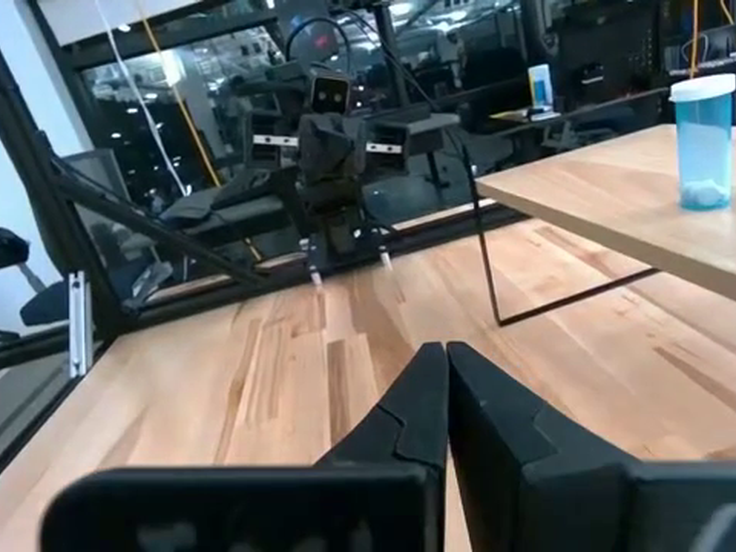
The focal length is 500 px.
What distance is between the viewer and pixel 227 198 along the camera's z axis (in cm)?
121.2

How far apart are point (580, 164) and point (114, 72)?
3826 millimetres

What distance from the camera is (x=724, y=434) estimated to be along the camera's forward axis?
0.288 meters

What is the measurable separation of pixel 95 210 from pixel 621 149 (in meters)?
0.652

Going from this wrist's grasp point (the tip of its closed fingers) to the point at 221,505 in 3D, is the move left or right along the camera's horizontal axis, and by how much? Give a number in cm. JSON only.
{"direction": "left", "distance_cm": 2.9}

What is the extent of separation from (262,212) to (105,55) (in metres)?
3.092

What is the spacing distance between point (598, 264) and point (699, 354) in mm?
204

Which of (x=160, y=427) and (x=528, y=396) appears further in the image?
(x=160, y=427)

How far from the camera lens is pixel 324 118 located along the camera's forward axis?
21.62 inches

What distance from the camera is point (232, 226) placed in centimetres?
109.5

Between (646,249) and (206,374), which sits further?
(206,374)

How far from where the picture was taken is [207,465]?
15.93 inches

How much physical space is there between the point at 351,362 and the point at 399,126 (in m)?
0.281

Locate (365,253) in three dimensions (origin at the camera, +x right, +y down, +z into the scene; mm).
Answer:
(-2, -33, 744)

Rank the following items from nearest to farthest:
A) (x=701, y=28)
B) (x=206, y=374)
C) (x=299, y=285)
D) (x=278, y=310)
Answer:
(x=206, y=374) → (x=278, y=310) → (x=299, y=285) → (x=701, y=28)

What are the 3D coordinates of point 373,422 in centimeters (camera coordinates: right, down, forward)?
(0.1, 2.0, 6.9)

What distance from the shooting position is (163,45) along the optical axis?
349.3 centimetres

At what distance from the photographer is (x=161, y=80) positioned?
11.593ft

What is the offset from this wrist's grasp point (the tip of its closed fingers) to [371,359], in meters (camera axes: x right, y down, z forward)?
(-0.014, 0.064, 0.382)

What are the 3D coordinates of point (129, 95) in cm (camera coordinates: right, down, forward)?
(-162.7, -123.6, 350.7)

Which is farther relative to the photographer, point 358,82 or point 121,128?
point 121,128

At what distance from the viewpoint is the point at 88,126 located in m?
3.509

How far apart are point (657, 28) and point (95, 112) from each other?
11.239 feet

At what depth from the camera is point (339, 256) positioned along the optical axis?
2.483 ft

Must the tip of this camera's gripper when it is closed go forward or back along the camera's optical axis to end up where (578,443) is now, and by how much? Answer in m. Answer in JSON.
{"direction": "back", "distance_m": 0.048}

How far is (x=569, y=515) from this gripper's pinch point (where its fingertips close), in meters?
0.064

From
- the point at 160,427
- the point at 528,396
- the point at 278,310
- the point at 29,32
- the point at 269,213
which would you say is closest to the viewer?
the point at 528,396
